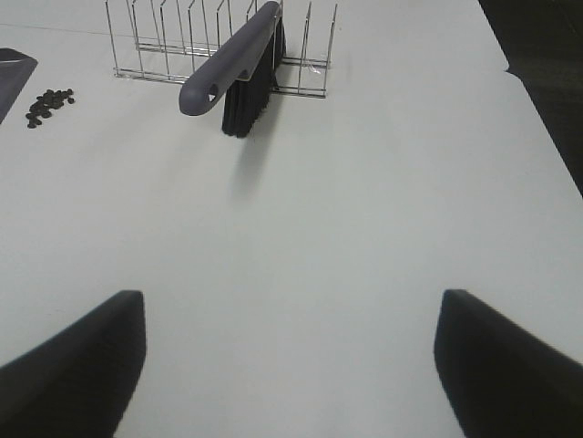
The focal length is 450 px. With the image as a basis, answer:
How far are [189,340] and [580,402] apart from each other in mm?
352

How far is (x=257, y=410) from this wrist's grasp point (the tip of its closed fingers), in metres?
0.265

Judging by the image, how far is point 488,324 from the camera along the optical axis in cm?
9.8

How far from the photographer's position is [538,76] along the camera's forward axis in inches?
88.28

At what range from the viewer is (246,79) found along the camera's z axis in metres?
0.511

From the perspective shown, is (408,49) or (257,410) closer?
(257,410)

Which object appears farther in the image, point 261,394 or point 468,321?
point 261,394

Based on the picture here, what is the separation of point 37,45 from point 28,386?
0.750 m

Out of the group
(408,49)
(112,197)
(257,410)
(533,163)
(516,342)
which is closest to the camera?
(516,342)

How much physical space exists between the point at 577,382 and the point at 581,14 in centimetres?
337.0

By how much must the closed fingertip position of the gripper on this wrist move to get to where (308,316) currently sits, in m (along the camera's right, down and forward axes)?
(0.014, 0.070, 0.287)

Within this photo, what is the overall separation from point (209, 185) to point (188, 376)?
21.4 centimetres

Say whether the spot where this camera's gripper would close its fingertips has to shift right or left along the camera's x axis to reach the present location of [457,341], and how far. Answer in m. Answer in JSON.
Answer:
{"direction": "right", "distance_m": 0.039}

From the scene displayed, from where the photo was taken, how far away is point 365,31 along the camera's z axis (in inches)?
30.62

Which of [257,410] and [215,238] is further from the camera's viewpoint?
[215,238]

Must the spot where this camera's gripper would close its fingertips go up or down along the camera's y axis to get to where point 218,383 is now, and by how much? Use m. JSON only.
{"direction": "down", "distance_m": 0.112}

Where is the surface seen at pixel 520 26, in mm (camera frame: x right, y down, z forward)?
(1287, -990, 2592)

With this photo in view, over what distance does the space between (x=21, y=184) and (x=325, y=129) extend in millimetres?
357

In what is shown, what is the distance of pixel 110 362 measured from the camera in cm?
9.7

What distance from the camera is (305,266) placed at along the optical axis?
44.3 cm

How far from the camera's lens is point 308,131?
0.587 m

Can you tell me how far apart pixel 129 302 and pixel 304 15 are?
0.783 metres

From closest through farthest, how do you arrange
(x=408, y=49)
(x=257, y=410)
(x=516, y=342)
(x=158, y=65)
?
1. (x=516, y=342)
2. (x=257, y=410)
3. (x=158, y=65)
4. (x=408, y=49)

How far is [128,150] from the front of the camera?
543 mm

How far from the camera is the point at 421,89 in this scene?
26.24 inches

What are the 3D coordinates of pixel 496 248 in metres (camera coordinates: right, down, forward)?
(0.210, 0.047, 0.473)

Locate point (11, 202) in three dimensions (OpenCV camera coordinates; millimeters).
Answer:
(-291, -1, 477)
